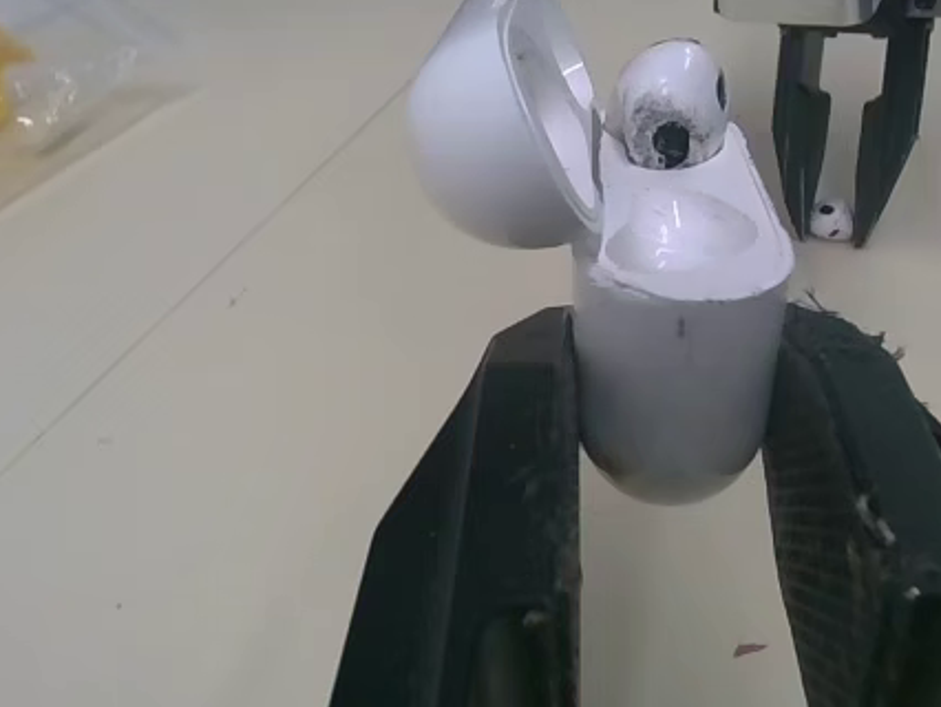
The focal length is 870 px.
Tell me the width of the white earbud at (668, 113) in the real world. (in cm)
1.1 cm.

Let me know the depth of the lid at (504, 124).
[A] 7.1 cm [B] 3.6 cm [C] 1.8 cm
[A] 7.1 cm

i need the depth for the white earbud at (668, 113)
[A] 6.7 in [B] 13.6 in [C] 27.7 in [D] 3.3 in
[D] 3.3 in

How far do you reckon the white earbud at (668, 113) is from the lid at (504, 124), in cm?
1.9 cm.

